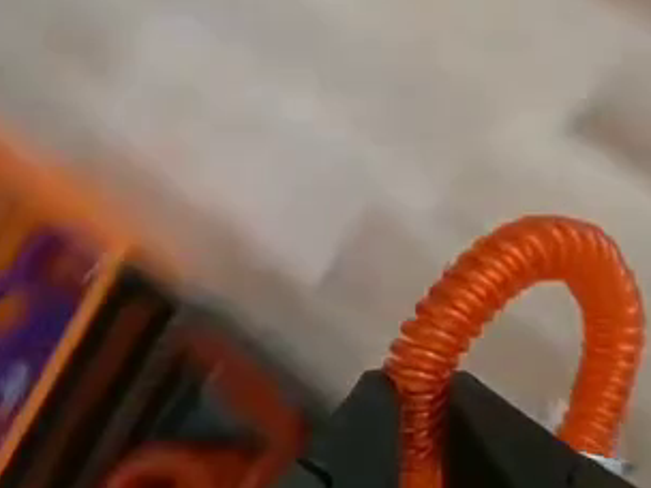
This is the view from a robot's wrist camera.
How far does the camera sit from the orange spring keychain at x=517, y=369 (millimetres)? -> 220
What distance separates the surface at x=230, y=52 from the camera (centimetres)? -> 27.6
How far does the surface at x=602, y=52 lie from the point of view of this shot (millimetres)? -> 218
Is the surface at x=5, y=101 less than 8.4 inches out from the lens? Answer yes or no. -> no
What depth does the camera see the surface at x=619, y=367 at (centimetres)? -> 10.7
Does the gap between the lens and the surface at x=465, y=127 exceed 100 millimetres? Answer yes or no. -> yes
